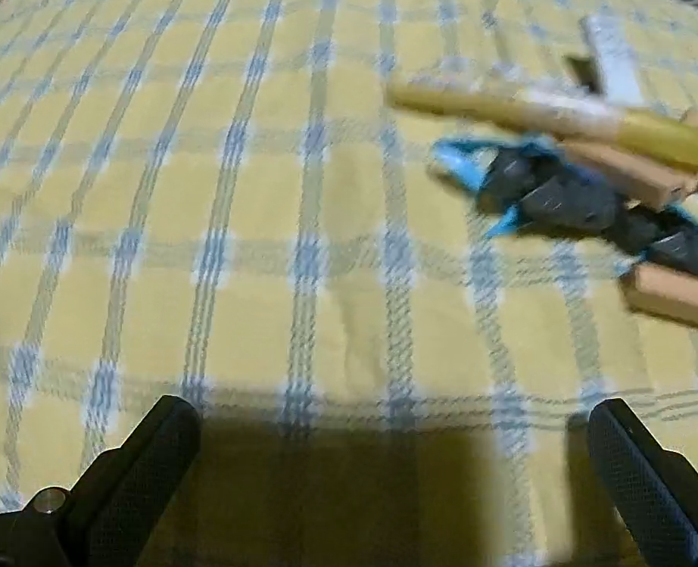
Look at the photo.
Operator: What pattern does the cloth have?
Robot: A checked pattern of crossing lines
Operator: The spot at pixel (547, 120) vs the block located at (683, 298), which is nearer the lens?
Robot: The block located at (683, 298) is nearer.
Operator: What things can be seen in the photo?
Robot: Checked cloth, gripper fingers, wooden blocks, a yellowish stick-like object, a black and blue object, a pale flat strip
Operator: Report the depth value at the spot at pixel (353, 410).
Robot: 118 mm or so.
Operator: Please give distance of the spot located at (577, 202) from the spot located at (555, 119).
Robot: approx 42 mm
Operator: The spot located at (555, 119) vs the spot located at (577, 202): is the first one nearer the camera? Write 1 for yes and 0 for no.
Robot: 0
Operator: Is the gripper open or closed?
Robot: Open
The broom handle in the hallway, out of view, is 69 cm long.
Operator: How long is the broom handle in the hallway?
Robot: The broom handle in the hallway is 69 cm long.
